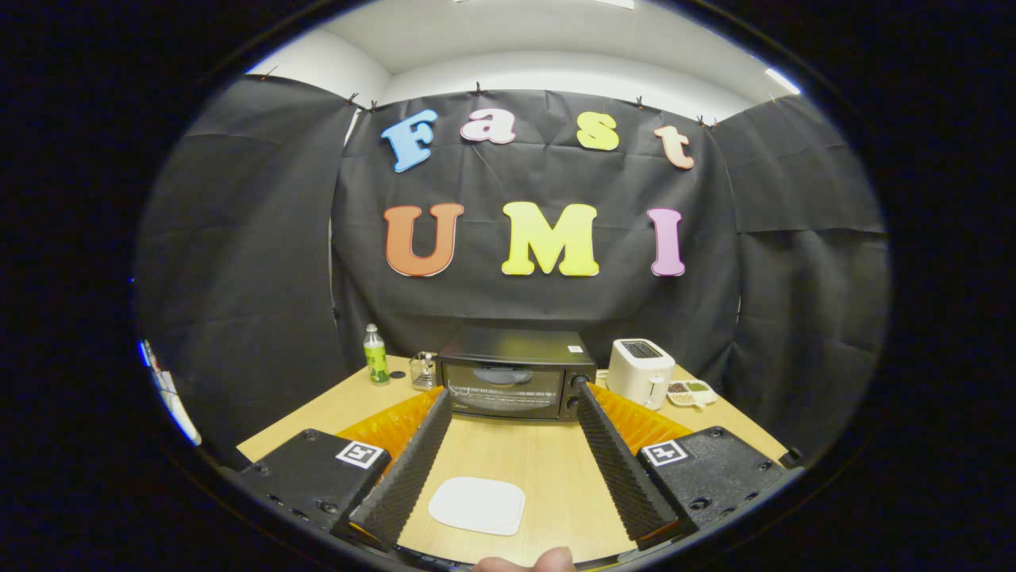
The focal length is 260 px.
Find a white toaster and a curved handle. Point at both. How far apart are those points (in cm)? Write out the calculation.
White toaster: pixel (640, 370), depth ~ 50.6 cm
Curved handle: pixel (495, 376), depth ~ 47.0 cm
Gap in the image plane ~ 31.3 cm
Depth gap = 50.6 - 47.0 = 3.6 cm
Straight-line distance = sqrt(gap in the image plane**2 + depth gap**2) = sqrt(31.3**2 + 3.6**2) = 31.5 cm
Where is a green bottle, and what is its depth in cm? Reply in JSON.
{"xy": [371, 342], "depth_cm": 62.3}
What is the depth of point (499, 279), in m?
0.900
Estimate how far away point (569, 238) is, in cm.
89.7
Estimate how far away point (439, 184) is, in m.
0.893
